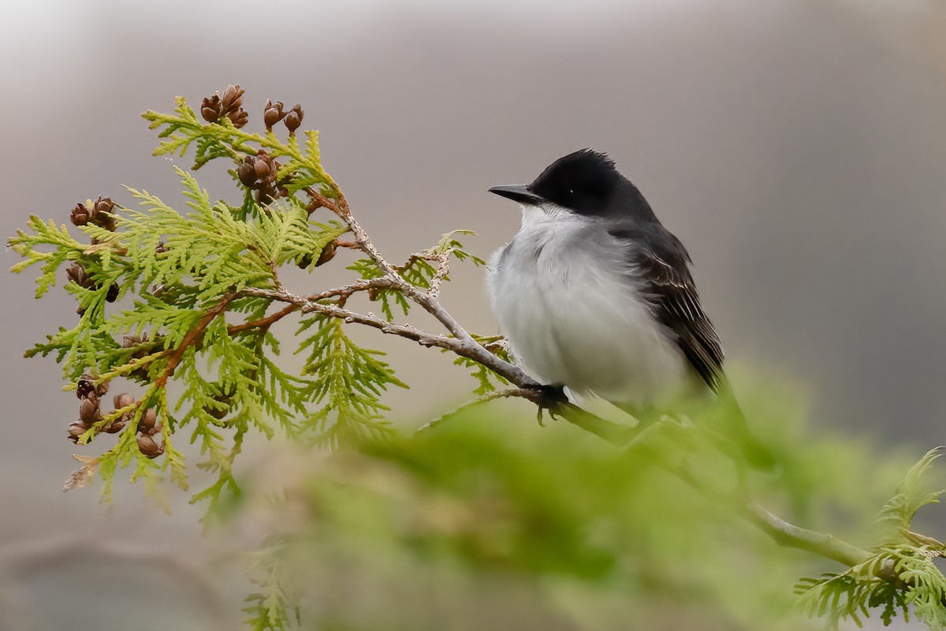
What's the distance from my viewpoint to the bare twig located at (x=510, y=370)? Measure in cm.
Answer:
Approximately 48.3cm.
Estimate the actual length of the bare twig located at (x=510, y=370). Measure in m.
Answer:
Approximately 0.213m.
